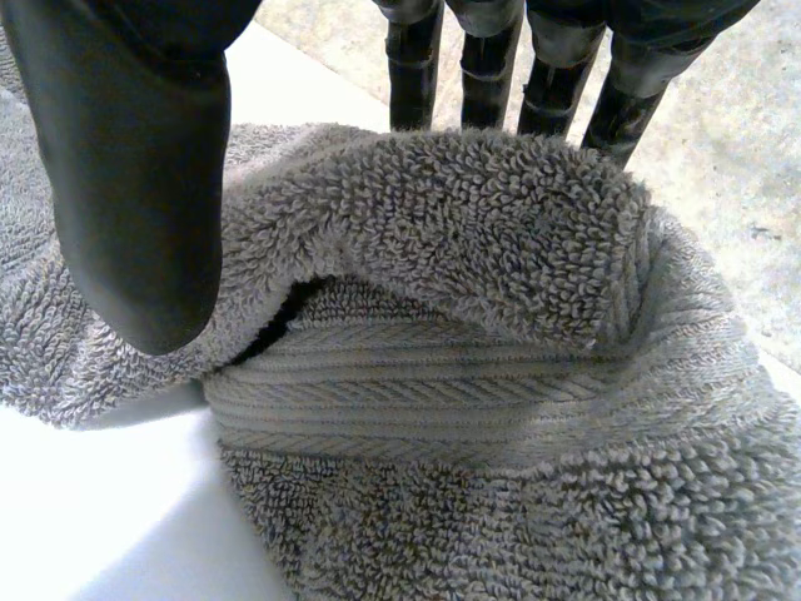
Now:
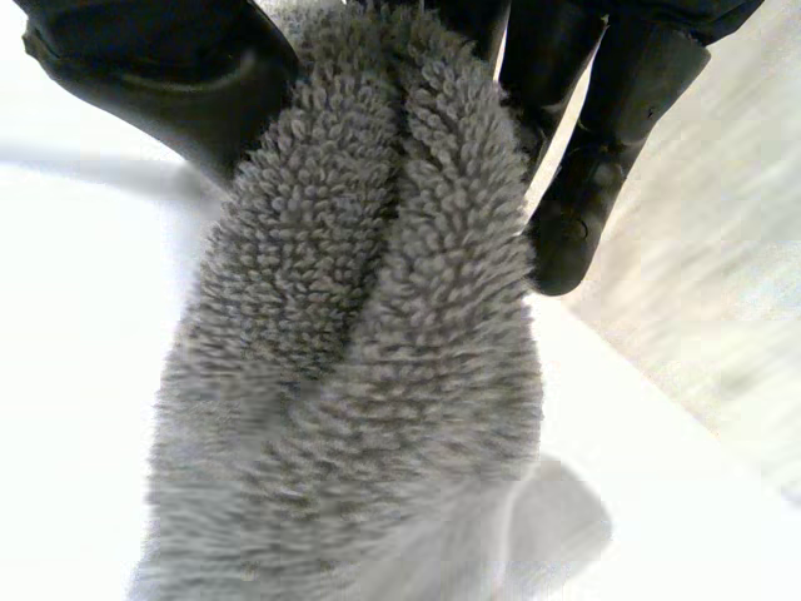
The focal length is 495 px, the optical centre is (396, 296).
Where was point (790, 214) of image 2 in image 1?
out of view
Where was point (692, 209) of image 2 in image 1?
out of view
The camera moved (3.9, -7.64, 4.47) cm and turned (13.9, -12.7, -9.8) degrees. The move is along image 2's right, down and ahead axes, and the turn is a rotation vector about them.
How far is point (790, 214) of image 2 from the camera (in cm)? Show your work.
In image 1: out of view, so can't triangulate
Depth by eye ≈ 46.7 cm
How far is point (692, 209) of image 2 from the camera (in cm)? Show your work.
In image 1: out of view, so can't triangulate
Depth by eye ≈ 52.4 cm
